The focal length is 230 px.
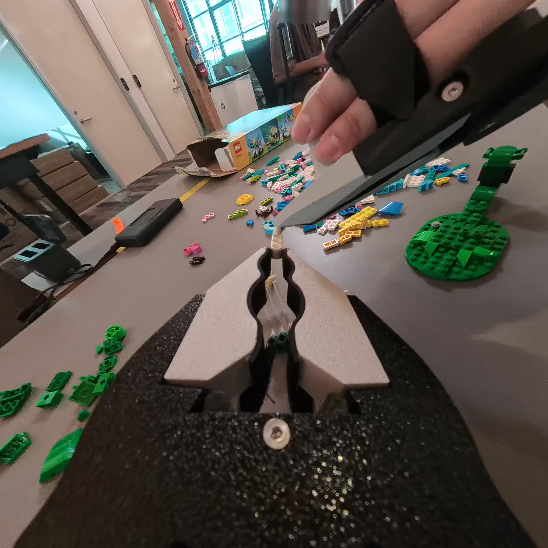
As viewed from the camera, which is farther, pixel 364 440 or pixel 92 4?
pixel 92 4

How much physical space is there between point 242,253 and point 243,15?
6.571m

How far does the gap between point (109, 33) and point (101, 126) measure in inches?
48.51

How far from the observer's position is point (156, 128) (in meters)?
3.885

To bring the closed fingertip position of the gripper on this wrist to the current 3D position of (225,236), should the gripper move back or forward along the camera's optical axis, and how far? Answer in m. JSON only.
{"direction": "forward", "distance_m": 0.183}

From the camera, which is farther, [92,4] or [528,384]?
[92,4]

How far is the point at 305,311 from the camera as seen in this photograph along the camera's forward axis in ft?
0.286

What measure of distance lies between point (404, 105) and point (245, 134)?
493 millimetres

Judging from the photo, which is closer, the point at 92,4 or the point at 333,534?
the point at 333,534

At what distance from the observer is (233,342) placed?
7.5 cm

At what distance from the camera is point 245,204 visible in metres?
0.393

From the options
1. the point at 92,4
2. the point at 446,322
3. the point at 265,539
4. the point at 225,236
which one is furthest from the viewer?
the point at 92,4

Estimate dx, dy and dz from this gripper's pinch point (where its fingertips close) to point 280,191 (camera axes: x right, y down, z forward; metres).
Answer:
(0.011, -0.123, 0.231)

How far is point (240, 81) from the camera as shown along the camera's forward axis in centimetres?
375.3

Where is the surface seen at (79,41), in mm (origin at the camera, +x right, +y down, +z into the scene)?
(-2505, -2989, 2956)

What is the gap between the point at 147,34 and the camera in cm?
365.8

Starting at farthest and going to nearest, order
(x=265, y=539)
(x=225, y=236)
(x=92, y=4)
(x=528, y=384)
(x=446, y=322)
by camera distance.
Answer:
1. (x=92, y=4)
2. (x=225, y=236)
3. (x=446, y=322)
4. (x=528, y=384)
5. (x=265, y=539)

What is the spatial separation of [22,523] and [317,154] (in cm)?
28.5

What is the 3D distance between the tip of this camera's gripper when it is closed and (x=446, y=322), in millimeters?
133

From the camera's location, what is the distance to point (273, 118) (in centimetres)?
55.1

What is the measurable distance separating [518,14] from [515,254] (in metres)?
0.181

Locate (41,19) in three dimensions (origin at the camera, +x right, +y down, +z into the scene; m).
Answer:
(-2.676, -2.932, 2.649)

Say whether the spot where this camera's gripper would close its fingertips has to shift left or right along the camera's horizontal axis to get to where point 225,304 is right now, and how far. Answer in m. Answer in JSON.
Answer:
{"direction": "left", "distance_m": 0.019}

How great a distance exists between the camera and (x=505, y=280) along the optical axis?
173 mm

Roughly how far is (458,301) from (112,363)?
0.984 feet

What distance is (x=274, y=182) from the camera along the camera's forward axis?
0.422 m

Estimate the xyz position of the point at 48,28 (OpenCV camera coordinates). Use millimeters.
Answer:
(-2655, -2893, 2705)
